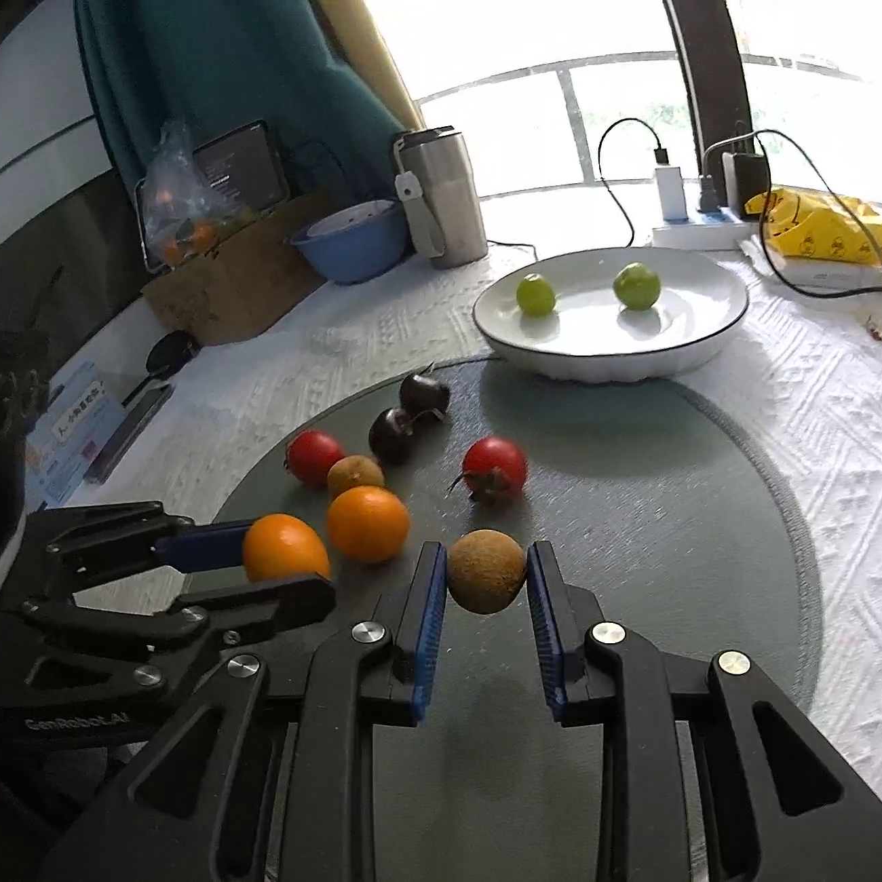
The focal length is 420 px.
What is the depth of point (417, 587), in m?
0.10
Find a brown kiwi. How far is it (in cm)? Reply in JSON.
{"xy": [486, 570], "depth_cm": 11.1}
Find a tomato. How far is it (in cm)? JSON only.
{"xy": [314, 456], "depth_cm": 20.9}
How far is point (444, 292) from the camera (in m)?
0.39
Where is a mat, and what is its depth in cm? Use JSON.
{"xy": [661, 509], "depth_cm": 15.6}
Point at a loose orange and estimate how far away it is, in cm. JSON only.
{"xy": [366, 524], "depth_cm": 15.8}
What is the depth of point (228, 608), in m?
0.10
